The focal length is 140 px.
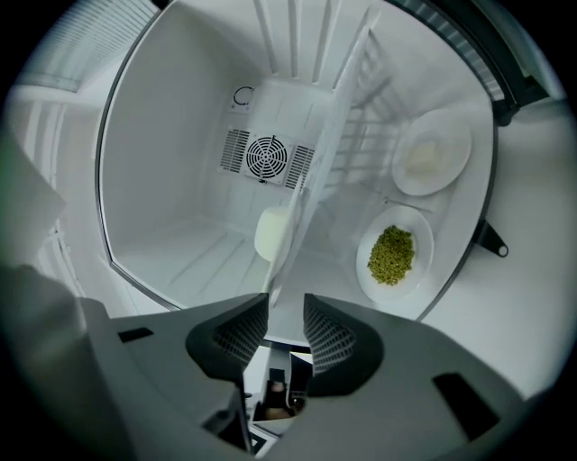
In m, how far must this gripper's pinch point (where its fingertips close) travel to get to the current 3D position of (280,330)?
0.066

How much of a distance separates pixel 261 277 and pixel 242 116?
0.312 m

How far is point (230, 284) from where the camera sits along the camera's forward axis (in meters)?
0.167

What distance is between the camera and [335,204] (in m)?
0.282

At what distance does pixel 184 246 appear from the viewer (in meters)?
0.193

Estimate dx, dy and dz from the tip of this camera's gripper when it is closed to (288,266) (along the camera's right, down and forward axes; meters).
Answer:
(0.006, -0.016, 0.025)

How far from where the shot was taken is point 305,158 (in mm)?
249

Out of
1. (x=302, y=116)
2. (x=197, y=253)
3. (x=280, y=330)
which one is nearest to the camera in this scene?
(x=280, y=330)

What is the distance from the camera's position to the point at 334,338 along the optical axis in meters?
0.067

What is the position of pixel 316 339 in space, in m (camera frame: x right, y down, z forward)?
(0.021, 0.085, 0.086)

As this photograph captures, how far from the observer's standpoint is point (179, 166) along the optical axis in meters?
0.184

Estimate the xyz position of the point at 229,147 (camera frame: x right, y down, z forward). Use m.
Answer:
(-0.125, -0.172, 0.248)

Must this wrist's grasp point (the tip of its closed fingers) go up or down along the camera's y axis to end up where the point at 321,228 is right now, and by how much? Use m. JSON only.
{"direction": "up", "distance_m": 0.054}

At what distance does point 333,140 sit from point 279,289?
0.497 feet

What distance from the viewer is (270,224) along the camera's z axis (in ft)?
0.456

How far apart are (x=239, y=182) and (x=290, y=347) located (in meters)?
0.296

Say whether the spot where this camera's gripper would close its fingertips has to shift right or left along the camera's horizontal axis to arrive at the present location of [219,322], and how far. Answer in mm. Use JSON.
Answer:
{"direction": "left", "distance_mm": 29}

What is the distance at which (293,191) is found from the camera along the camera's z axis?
272 mm

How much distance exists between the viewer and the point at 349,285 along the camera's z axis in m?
0.236

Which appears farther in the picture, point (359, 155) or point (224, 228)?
point (224, 228)

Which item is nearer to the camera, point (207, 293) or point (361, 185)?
point (207, 293)

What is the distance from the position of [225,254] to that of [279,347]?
0.163 m

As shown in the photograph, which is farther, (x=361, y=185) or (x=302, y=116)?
(x=361, y=185)

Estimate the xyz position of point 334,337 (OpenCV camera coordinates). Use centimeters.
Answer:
(2.7, 6.6, 6.8)

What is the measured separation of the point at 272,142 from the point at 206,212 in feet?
0.708

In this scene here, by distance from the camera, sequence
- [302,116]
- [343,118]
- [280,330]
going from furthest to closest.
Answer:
[302,116]
[280,330]
[343,118]

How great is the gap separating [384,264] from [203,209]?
0.382 meters
